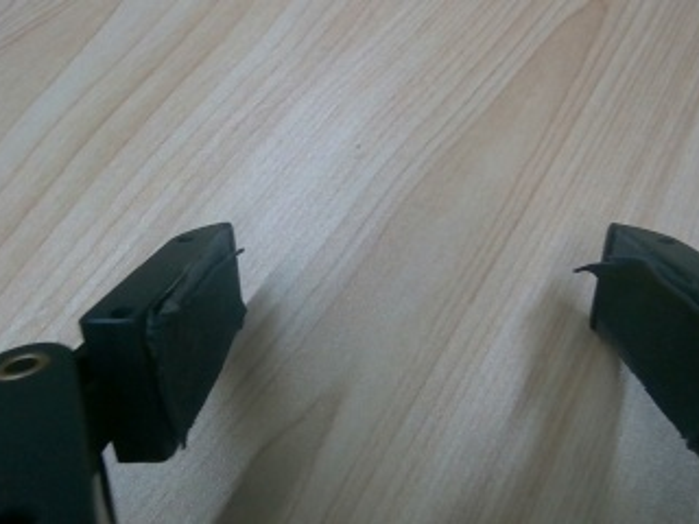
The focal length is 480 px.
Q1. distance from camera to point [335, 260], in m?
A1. Estimated at 0.11 metres.

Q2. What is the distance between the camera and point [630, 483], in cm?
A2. Looks like 9 centimetres.

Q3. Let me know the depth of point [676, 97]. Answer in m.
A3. Point [676, 97] sits about 0.13 metres away.

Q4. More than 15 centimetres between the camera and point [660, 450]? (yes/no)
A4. no

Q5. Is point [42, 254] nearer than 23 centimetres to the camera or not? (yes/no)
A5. yes

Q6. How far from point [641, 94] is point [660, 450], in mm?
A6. Somewhere around 95 millimetres.

